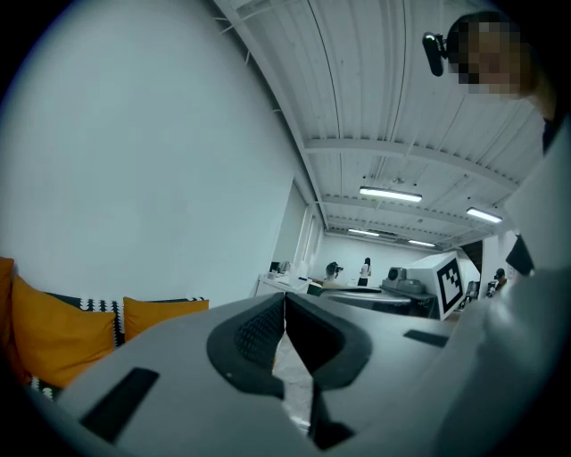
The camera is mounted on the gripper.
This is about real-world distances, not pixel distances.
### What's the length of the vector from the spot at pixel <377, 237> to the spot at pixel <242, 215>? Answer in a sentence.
A straight line from the spot at pixel <377, 237> to the spot at pixel <242, 215> would be 523.5 centimetres long.

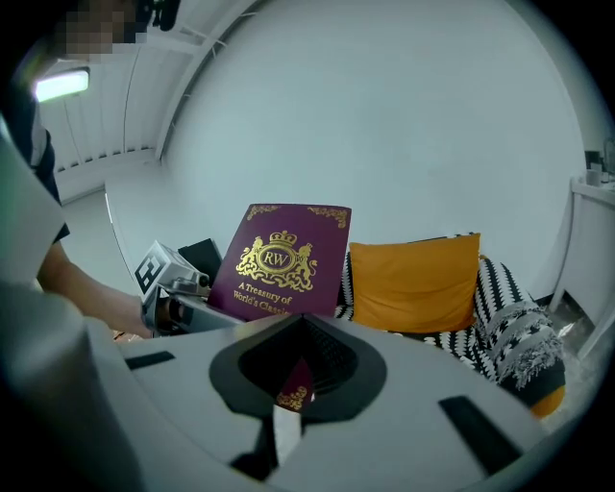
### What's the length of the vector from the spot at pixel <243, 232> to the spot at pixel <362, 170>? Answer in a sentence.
A straight line from the spot at pixel <243, 232> to the spot at pixel <362, 170> would be 62.3 centimetres long.

